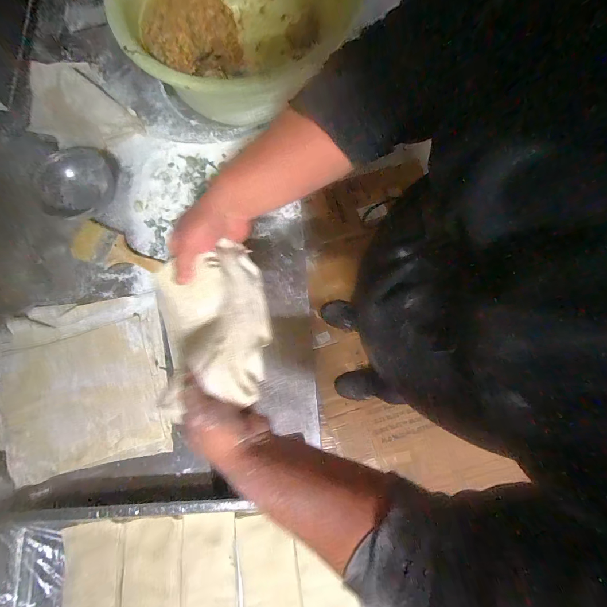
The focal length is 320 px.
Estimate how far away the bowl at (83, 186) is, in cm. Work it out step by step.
Edge pixels: (36, 181), (117, 181)
Physical span across the line of sight: about 16.3 cm
Span in the image = 117 - 36 = 81 px
Depth = focal length * physical span / span in the image = 320 * 16.3 / 81 = 64.4 cm
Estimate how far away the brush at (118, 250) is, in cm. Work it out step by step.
Edge pixels: (73, 233), (156, 271)
Physical span across the line of sight: about 17.8 cm
Span in the image = sqrt((156 - 73)^2 + (271 - 233)^2) = 91 px
Depth = focal length * physical span / span in the image = 320 * 17.8 / 91 = 62.6 cm
